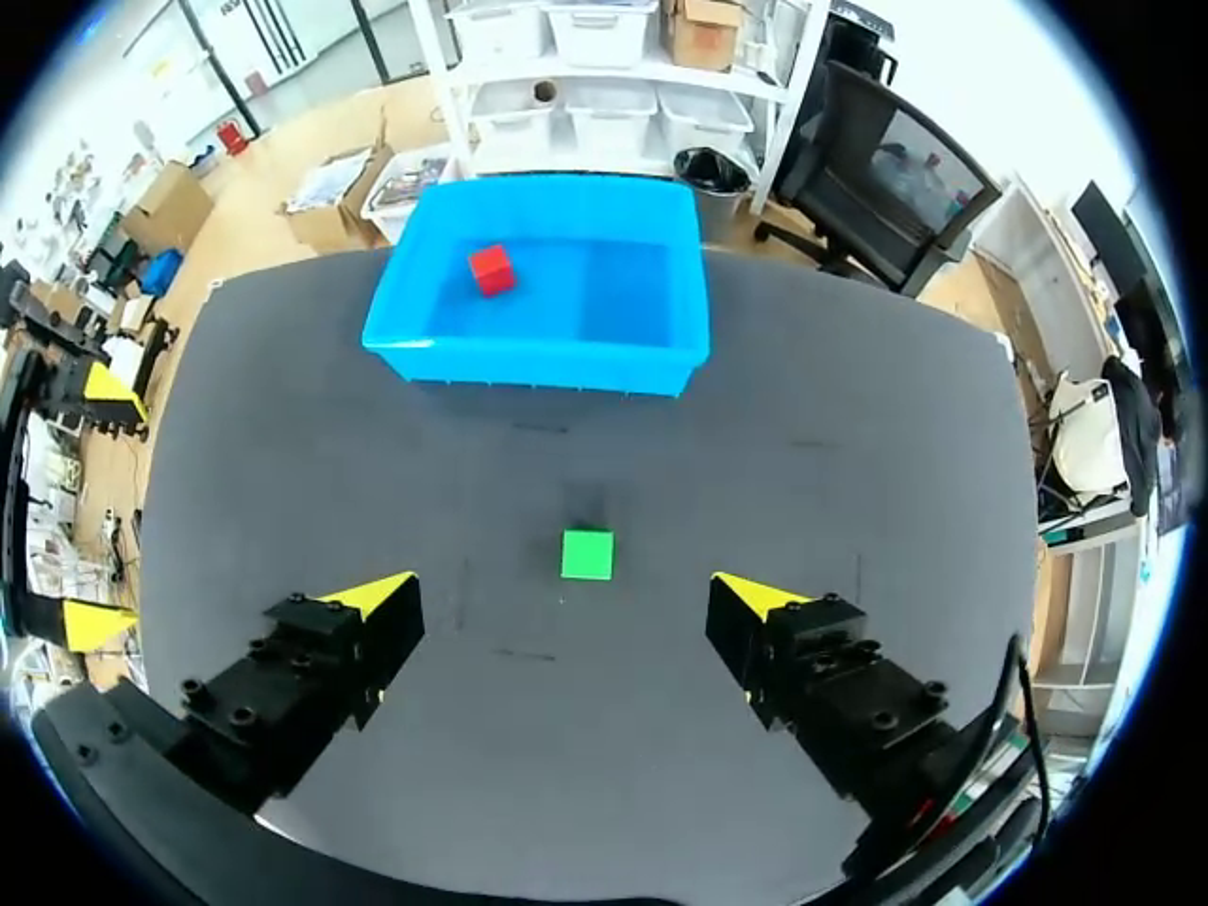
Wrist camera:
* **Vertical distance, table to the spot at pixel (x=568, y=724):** 0 in
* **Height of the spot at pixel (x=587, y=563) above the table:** 1 in
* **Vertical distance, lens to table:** 11 in
